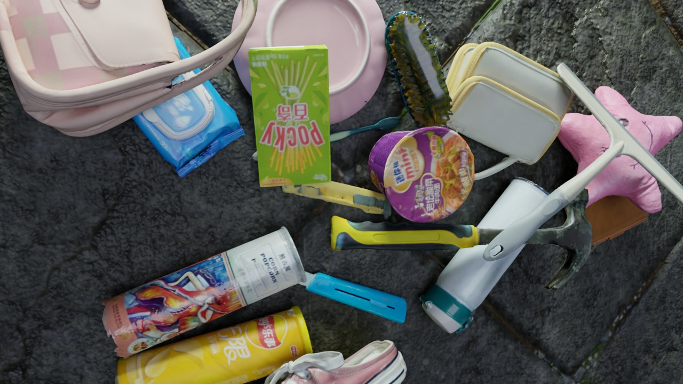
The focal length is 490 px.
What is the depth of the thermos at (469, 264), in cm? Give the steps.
Opposite edges: (542, 188), (436, 324)
True size parallel to the image plane ~ 23.3 cm
Size in the image = sqrt((542 - 436)**2 + (324 - 188)**2) = 172 px
Depth = focal length * true size / size in the image = 490 * 23.3 / 172 = 66.4 cm
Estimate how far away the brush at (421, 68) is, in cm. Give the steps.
Opposite edges: (399, 11), (435, 126)
True size parallel to the image plane ~ 14.6 cm
Size in the image = sqrt((435 - 399)**2 + (126 - 11)**2) = 121 px
Depth = focal length * true size / size in the image = 490 * 14.6 / 121 = 59.1 cm
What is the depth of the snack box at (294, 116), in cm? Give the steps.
Opposite edges: (287, 46), (297, 185)
True size parallel to the image plane ~ 15.7 cm
Size in the image = sqrt((297 - 287)**2 + (185 - 46)**2) = 139 px
Depth = focal length * true size / size in the image = 490 * 15.7 / 139 = 55.3 cm
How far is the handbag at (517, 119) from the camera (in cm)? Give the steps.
Opposite edges: (483, 42), (483, 178)
True size parallel to the image plane ~ 17.9 cm
Size in the image = 178 - 42 = 136 px
Depth = focal length * true size / size in the image = 490 * 17.9 / 136 = 64.5 cm
